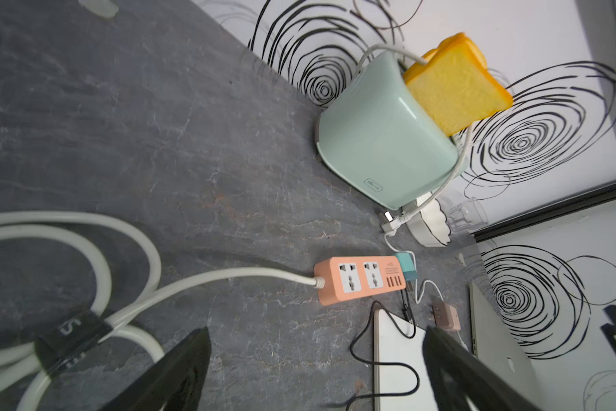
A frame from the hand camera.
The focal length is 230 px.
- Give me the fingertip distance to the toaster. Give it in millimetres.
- The toaster is 293 mm away.
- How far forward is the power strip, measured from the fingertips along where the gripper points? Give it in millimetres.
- It's 163 mm.
